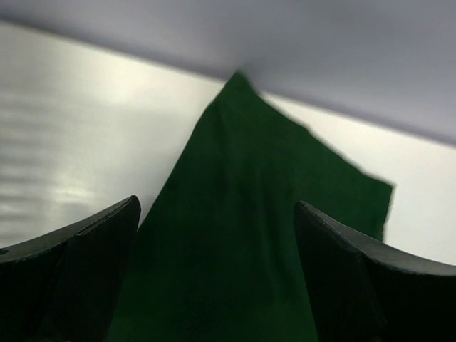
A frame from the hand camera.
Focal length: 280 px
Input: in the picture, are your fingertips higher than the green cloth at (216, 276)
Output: Yep
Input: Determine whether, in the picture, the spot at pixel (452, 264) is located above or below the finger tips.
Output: Below
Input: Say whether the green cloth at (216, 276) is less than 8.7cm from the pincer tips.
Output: Yep
